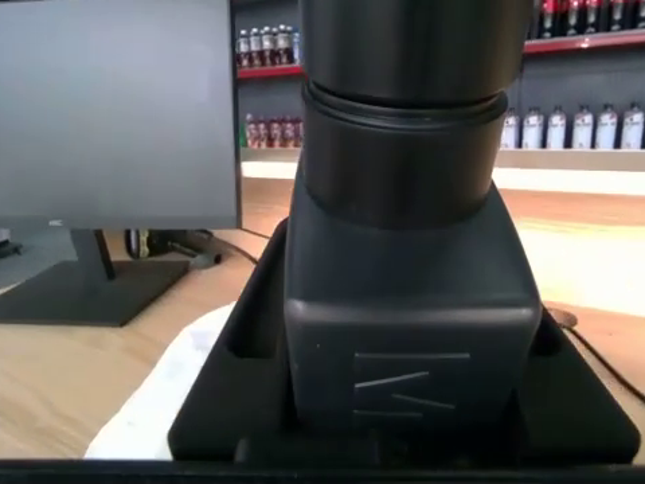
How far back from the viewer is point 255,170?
561mm

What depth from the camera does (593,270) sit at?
0.49m

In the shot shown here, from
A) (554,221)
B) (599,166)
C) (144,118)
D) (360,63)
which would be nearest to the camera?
(360,63)

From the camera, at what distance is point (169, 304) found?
64.7 cm

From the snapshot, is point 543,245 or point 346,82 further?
point 543,245

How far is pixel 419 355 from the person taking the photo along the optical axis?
6.4cm

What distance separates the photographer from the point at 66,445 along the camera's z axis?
1.277 feet

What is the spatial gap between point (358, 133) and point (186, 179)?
562mm

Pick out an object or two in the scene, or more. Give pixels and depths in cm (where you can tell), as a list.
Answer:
- white shopping bag (167, 390)
- dark bottle (403, 175): 6.5 cm

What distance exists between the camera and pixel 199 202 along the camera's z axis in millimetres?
588

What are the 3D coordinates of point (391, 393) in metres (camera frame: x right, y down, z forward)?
(0.011, 0.024, 0.070)

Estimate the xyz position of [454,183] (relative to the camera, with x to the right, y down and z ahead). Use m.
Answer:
(0.020, -0.009, 0.067)

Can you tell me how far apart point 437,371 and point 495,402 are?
13 mm

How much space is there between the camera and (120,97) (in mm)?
606

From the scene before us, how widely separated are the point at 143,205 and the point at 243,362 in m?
0.59

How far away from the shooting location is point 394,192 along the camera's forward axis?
2.65 inches

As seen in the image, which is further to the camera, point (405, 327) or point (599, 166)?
point (599, 166)

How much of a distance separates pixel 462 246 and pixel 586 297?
52.8 cm
